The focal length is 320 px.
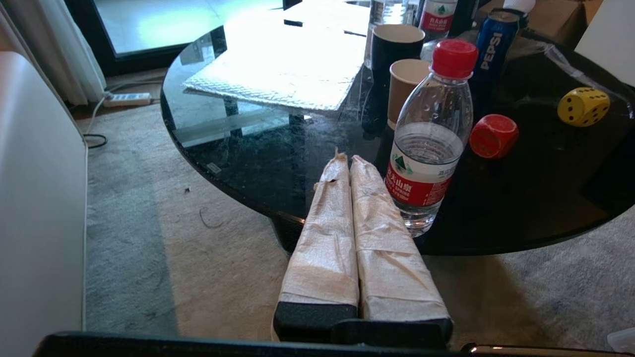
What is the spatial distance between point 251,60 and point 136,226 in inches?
22.86

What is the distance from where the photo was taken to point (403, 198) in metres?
0.323

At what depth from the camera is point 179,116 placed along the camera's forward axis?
0.537 meters

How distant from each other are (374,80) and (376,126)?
14.0 cm

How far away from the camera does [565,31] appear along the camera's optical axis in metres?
1.504

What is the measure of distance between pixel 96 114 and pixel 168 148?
413mm

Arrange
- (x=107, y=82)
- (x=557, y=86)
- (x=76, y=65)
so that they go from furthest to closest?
(x=107, y=82)
(x=76, y=65)
(x=557, y=86)

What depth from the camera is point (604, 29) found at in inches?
52.93

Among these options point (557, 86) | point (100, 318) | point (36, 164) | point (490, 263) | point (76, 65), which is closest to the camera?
point (36, 164)

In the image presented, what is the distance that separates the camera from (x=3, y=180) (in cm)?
46.5

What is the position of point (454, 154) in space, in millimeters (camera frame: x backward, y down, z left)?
(-284, -26, -121)

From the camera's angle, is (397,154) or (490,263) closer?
(397,154)

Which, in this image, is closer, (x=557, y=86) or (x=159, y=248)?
(x=557, y=86)

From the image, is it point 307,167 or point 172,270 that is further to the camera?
point 172,270

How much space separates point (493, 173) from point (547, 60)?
0.465 m

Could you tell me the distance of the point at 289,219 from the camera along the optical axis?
0.391 meters

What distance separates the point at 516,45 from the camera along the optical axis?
638mm

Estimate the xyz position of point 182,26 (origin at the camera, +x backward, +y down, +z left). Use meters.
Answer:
(-1.829, -0.906, 0.779)

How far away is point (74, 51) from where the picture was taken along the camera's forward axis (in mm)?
1176

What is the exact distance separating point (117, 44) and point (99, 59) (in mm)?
198

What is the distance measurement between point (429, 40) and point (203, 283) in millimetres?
772

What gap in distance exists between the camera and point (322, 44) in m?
0.749

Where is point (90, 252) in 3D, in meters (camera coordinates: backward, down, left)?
(-0.839, 0.183, 0.602)
